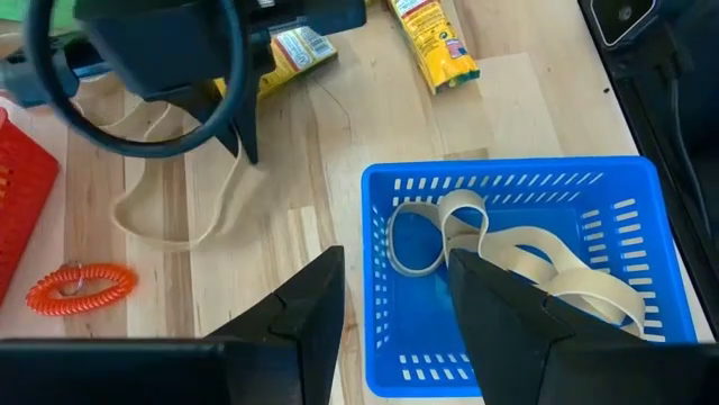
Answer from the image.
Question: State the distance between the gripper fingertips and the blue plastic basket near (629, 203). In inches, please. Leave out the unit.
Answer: 6.4

